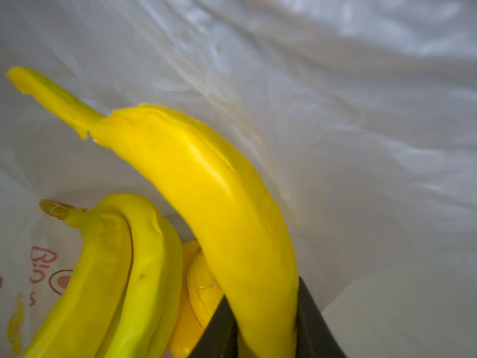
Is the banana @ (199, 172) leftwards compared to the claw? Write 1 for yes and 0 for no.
1
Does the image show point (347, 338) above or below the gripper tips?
below
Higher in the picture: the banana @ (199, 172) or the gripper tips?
the banana @ (199, 172)
